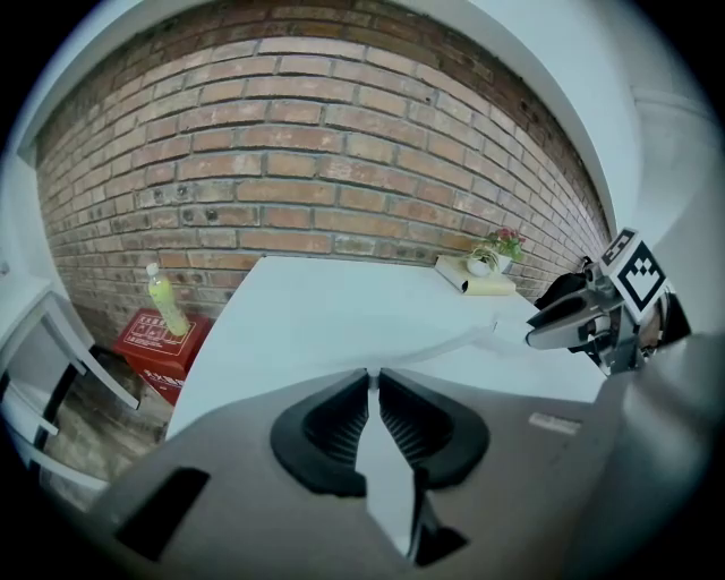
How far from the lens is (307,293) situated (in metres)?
0.298

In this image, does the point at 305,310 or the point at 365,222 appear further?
the point at 365,222

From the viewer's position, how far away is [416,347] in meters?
0.237

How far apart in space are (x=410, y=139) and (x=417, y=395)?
18.47 inches

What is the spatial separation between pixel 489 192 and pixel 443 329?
0.455 m

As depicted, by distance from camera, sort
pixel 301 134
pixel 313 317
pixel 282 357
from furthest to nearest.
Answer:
pixel 301 134
pixel 313 317
pixel 282 357

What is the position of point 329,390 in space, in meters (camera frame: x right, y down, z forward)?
(-0.019, 0.052, 0.077)

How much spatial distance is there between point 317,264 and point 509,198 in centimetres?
64.1

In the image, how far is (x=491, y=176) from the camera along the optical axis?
0.388 metres

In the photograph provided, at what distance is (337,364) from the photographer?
19.3cm

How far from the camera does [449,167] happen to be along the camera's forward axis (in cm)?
36.3

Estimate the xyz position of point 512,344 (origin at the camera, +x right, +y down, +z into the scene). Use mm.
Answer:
(286, 114, 267)

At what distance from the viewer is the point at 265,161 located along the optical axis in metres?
0.286

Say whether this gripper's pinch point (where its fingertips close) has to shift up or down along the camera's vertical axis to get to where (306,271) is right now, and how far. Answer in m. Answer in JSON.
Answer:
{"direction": "up", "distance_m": 0.088}

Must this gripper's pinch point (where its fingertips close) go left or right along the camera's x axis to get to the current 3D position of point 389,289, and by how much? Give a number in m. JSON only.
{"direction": "right", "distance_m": 0.039}

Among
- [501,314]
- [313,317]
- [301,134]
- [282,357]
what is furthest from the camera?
[501,314]

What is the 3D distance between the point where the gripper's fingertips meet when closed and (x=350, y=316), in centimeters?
16.3

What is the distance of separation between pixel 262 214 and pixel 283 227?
5.9 centimetres

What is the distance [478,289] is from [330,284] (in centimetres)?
36.3

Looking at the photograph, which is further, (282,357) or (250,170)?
(250,170)

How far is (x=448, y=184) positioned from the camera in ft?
1.271

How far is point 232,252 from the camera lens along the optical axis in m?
0.369

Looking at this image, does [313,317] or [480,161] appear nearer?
[313,317]

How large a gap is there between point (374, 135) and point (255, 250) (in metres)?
0.392

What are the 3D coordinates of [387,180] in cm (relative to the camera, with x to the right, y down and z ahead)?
(4.9, -25.0, 36.2)

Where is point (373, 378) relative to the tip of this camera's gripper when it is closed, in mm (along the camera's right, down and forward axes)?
(-4, 7, -5)

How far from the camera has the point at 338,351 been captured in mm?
208
